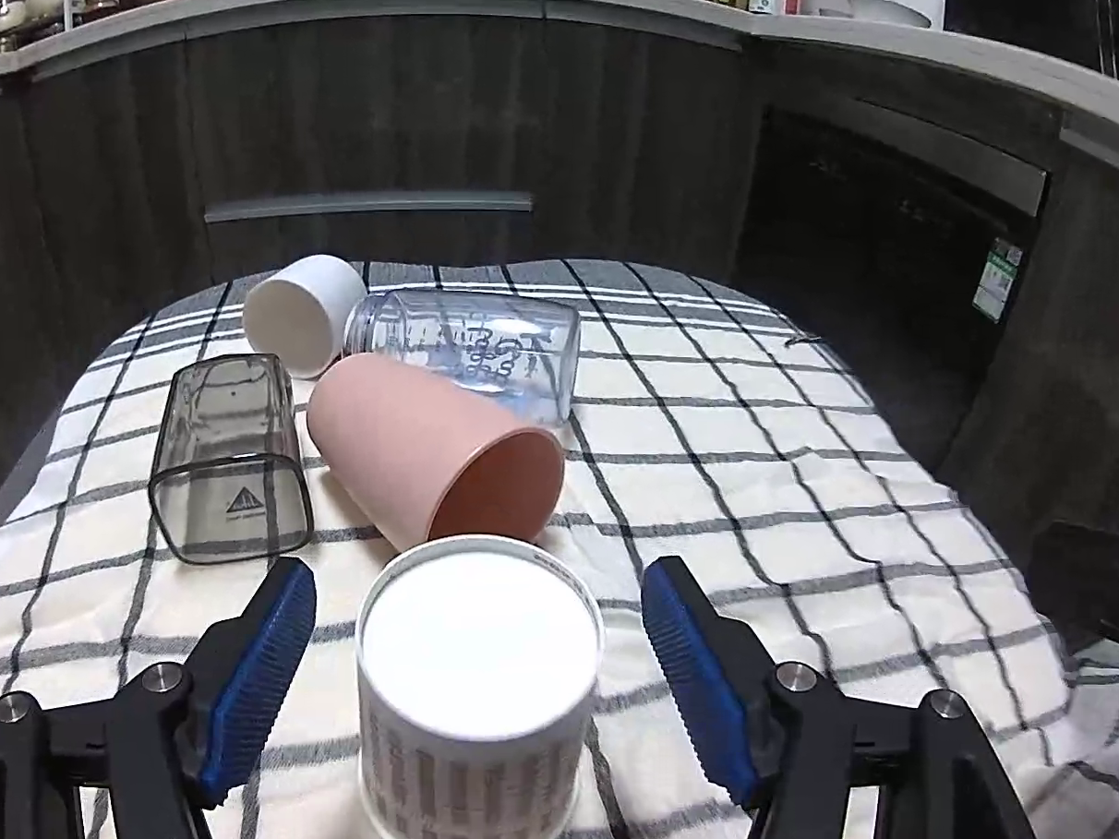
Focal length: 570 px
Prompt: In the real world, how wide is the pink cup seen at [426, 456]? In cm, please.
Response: Roughly 6.6 cm.

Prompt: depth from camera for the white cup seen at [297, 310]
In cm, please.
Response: The camera is 32.8 cm from the white cup seen at [297, 310].

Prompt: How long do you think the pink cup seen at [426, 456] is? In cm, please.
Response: About 11.9 cm, I think.

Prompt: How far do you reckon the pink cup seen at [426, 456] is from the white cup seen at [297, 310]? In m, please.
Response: 0.175 m

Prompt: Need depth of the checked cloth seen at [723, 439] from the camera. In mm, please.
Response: The depth is 318 mm.

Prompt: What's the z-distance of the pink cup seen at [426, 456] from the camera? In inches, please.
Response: About 7.9 in from the camera.

